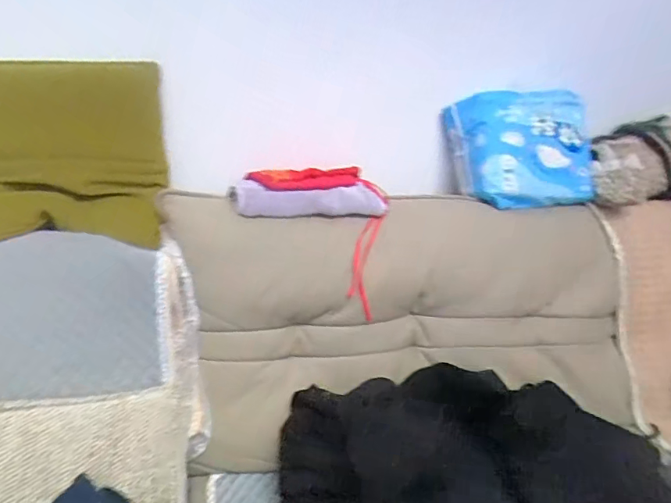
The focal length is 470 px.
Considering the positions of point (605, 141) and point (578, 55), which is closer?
point (578, 55)

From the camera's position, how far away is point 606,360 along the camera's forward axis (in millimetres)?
1130

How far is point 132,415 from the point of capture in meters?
0.748

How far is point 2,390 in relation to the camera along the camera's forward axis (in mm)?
740

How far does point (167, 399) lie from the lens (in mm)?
793

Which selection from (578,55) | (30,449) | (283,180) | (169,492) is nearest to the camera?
(30,449)

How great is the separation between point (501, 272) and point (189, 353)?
70.3cm

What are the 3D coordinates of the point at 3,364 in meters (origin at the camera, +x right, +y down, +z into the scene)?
(-0.552, 0.188, 0.743)

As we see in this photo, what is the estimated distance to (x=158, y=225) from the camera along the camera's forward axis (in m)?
0.892

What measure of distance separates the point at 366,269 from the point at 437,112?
469 millimetres

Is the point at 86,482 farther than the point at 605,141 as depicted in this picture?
No

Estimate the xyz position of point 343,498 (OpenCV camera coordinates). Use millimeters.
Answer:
(11, 399, 768)

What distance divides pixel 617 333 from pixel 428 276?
49.6cm

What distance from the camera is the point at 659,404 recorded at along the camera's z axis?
112.4 centimetres

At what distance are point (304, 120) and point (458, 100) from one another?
382 mm

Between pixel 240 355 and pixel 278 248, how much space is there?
0.224 m

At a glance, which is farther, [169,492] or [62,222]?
[62,222]

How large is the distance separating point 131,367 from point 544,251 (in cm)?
95.4

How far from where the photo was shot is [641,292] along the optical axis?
3.959 ft

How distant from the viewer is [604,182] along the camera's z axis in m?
1.211

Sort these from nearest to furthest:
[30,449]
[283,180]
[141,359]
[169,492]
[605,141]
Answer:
[30,449] → [169,492] → [141,359] → [283,180] → [605,141]

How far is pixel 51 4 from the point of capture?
0.922 m

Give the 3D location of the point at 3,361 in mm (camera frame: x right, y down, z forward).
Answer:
(-552, 183, 744)
